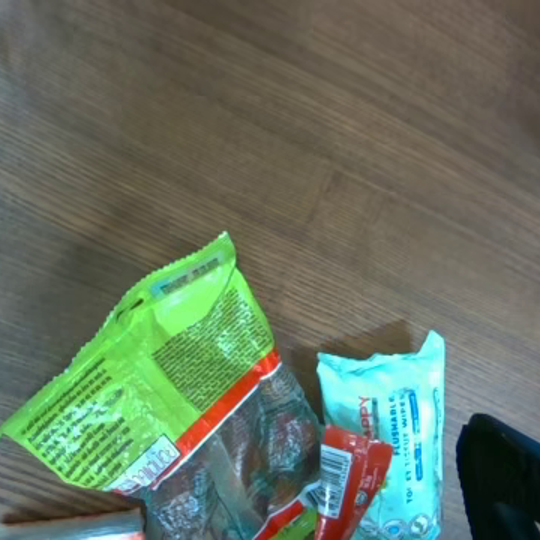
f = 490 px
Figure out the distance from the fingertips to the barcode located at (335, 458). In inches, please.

Approximately 6.8 in.

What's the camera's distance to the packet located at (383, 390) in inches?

It's roughly 10.5 in from the lens.

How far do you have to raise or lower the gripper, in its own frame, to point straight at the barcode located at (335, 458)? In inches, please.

Shift 4.8 in down.

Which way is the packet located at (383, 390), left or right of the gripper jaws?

Right, as far as I can tell.

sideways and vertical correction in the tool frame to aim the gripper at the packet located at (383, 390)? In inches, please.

Move the gripper 3.6 in right and 4.1 in down.

